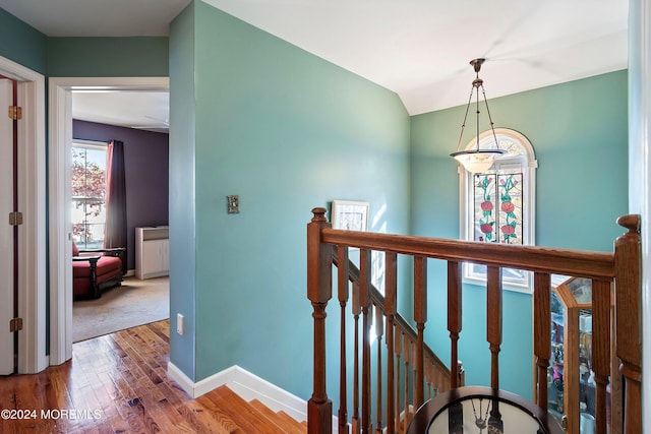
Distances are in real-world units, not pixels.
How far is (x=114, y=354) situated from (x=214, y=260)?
130cm

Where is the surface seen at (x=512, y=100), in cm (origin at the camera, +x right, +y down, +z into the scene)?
(201, -126, 348)

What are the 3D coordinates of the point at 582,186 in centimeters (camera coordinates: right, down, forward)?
(245, -29, 308)

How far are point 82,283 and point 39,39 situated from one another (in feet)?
9.79

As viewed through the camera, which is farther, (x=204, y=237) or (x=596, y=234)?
(x=596, y=234)

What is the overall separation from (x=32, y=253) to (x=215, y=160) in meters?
1.44

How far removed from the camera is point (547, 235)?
3.29 metres

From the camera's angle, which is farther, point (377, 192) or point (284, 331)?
point (377, 192)

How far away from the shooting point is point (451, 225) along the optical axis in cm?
393

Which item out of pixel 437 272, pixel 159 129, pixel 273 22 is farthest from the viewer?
pixel 159 129

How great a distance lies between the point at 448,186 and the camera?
3.94 metres

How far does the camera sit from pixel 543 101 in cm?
329

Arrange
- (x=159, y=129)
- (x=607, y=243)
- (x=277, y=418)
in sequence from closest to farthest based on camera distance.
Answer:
1. (x=277, y=418)
2. (x=607, y=243)
3. (x=159, y=129)

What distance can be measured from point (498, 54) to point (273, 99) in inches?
80.7

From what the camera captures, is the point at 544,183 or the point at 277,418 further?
the point at 544,183

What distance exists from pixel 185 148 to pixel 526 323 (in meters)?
3.62

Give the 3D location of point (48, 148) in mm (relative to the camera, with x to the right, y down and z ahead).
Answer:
(-1950, -479, 2270)

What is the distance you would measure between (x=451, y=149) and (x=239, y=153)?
274 centimetres

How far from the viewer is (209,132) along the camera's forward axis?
80.8 inches

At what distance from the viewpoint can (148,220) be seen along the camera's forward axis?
18.9ft

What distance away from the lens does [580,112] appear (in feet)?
10.1

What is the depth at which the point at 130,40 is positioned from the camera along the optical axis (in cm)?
234

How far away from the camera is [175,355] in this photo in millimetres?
2189
